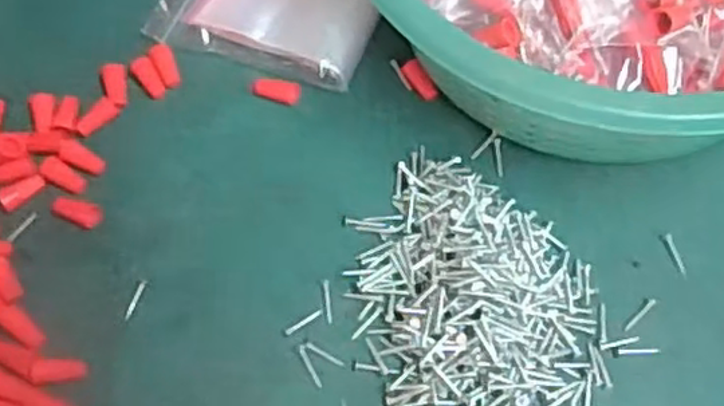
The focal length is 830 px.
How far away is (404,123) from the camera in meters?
0.430

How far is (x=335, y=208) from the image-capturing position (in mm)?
410

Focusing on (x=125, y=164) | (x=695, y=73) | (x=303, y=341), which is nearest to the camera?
(x=695, y=73)

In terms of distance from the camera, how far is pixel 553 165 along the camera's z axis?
418 mm

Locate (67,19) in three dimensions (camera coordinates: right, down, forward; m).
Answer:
(-0.161, -0.102, 0.461)

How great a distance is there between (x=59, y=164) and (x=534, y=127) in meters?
0.235

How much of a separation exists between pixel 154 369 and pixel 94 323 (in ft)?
0.120

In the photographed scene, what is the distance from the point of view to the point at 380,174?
417 mm

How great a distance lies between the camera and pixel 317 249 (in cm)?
40.1

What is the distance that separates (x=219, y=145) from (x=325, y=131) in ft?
0.179

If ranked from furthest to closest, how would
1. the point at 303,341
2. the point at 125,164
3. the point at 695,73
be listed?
1. the point at 125,164
2. the point at 303,341
3. the point at 695,73

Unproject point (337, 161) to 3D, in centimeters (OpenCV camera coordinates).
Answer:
(-1.2, -2.1, 42.2)

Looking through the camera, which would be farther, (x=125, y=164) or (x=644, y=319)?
(x=125, y=164)

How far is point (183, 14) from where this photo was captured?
45.5 cm

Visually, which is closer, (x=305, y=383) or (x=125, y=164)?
(x=305, y=383)

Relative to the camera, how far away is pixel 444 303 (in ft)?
1.217

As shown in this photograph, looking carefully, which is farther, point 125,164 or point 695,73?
point 125,164

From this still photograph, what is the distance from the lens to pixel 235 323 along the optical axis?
0.389 metres

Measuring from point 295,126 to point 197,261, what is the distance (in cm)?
8.5

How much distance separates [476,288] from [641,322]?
0.080 metres

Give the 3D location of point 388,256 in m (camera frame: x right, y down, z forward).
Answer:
(0.013, 0.025, 0.394)

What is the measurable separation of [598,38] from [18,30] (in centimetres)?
31.1

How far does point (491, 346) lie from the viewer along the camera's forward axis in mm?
364
